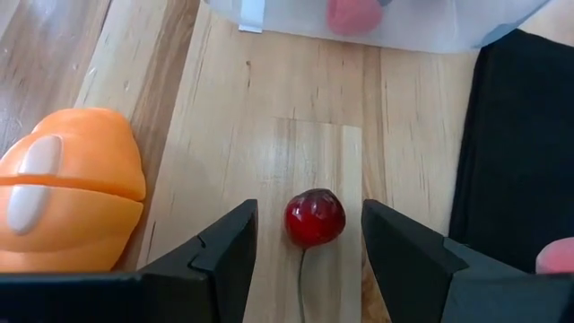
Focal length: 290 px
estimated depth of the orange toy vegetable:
3.5 in
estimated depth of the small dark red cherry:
4.1 in
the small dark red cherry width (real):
0.9 in
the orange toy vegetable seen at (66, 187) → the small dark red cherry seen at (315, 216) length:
3.1 in
